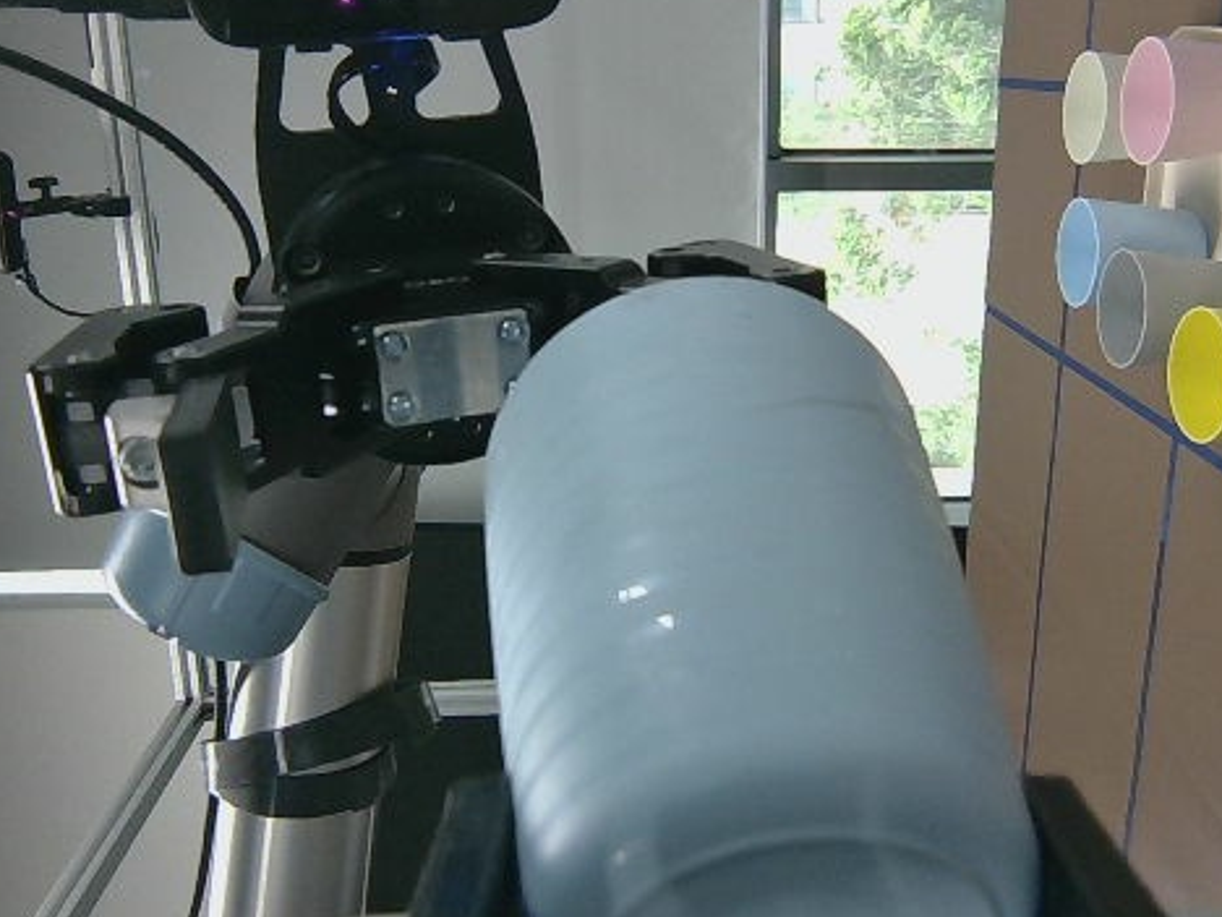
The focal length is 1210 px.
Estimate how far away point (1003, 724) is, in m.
0.139
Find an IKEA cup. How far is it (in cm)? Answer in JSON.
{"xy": [1095, 228], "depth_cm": 83.9}
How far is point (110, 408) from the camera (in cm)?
21.4
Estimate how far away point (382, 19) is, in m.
0.281
